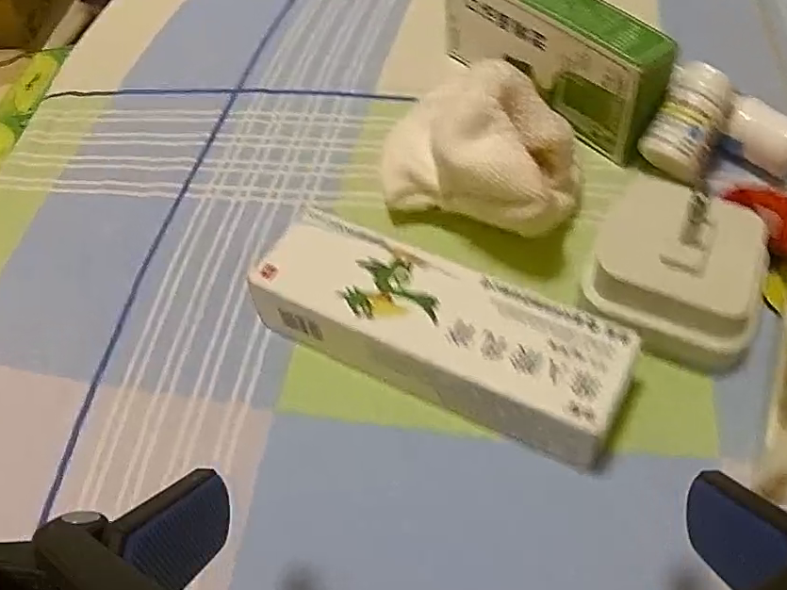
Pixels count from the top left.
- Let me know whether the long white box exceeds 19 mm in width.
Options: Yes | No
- Yes
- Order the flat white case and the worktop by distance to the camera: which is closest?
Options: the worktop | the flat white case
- the flat white case
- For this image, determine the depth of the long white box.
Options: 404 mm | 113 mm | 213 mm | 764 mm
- 213 mm
